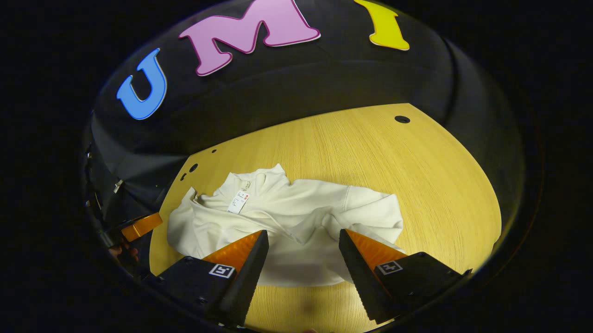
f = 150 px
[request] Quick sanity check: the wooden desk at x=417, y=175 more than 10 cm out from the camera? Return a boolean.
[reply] true
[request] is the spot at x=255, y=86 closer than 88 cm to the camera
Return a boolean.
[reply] true
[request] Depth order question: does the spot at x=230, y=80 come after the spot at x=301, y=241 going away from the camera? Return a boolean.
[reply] true
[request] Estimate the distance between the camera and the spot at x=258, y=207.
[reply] ~30.7 cm
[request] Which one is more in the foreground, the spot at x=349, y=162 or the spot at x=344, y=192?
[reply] the spot at x=344, y=192
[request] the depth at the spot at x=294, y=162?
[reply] ~38.7 cm
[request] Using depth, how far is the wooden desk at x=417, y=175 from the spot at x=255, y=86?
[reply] ~49.2 cm
